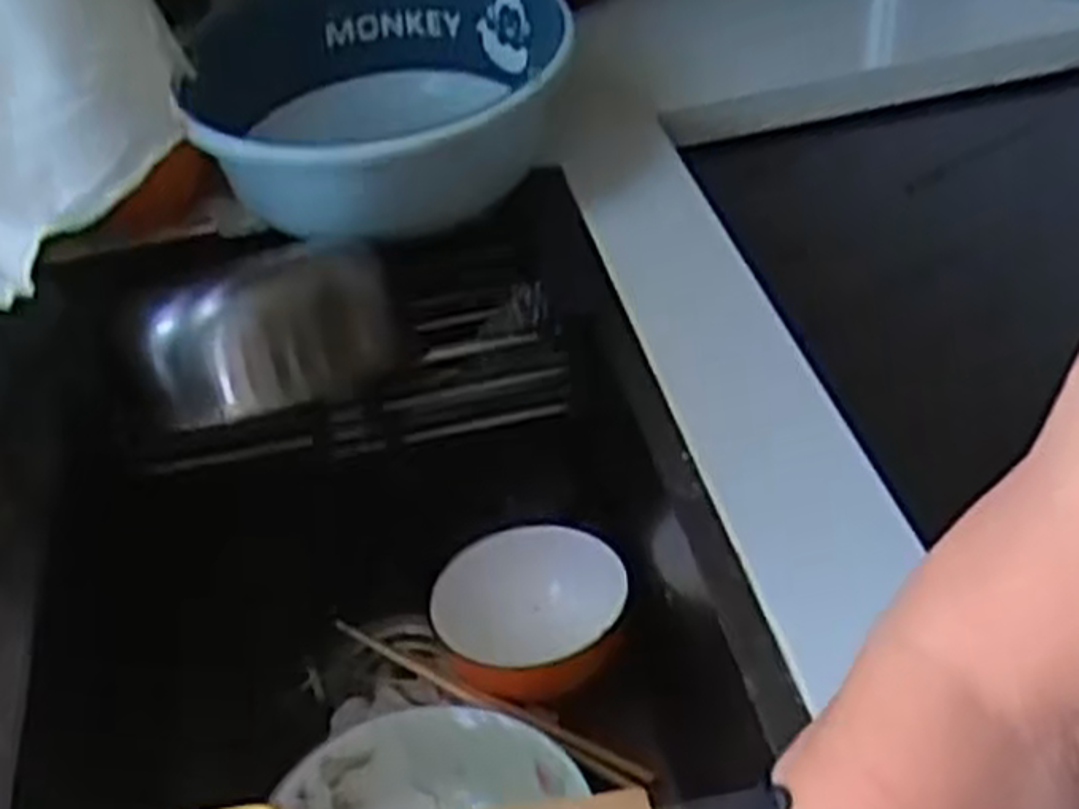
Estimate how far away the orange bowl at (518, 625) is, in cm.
87.3
